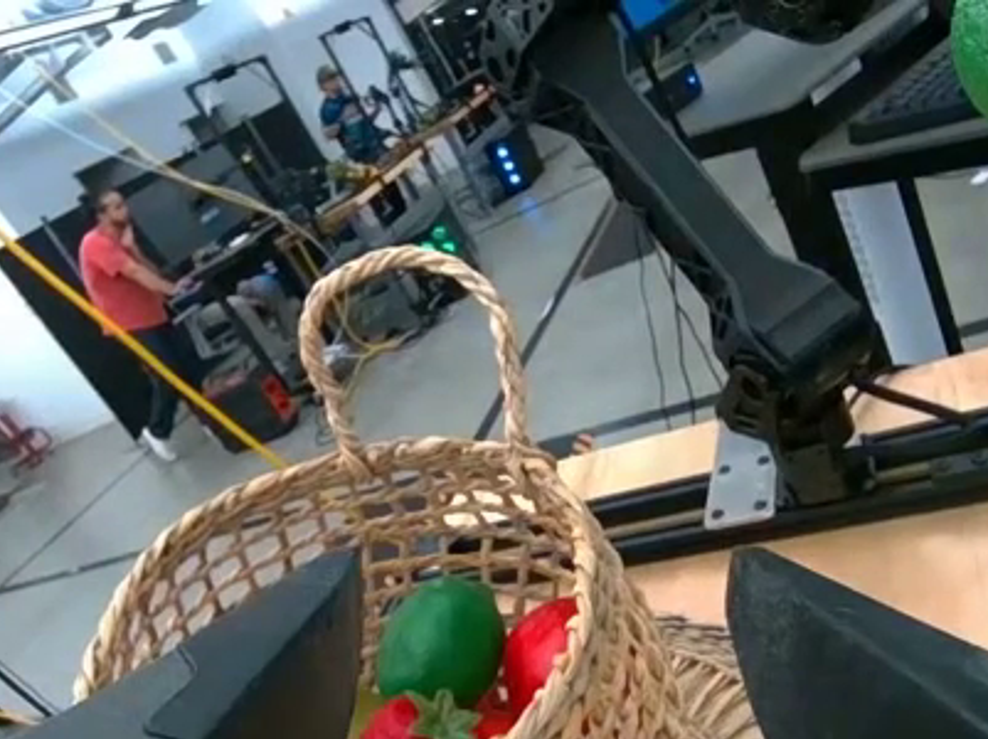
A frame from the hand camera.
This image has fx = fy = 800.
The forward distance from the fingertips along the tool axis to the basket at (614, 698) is 6 in.
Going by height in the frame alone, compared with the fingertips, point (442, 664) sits lower.
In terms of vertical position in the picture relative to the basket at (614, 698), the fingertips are further up.
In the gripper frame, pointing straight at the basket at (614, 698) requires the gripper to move down.
